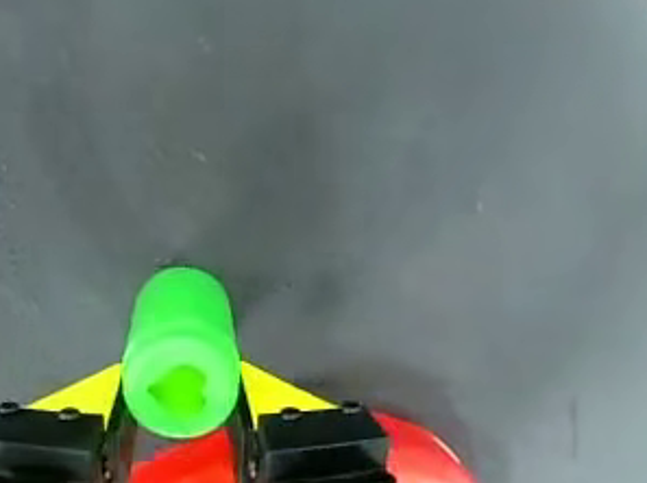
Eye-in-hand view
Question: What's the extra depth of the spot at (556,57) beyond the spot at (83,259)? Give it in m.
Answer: About 0.049 m.

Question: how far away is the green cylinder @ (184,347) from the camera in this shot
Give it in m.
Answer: About 0.077 m.

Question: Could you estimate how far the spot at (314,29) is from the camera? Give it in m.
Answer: About 0.136 m.

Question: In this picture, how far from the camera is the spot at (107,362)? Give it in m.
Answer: About 0.122 m.

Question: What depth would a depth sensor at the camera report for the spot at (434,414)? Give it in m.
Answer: About 0.157 m.

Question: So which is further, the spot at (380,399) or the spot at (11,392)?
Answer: The spot at (380,399).

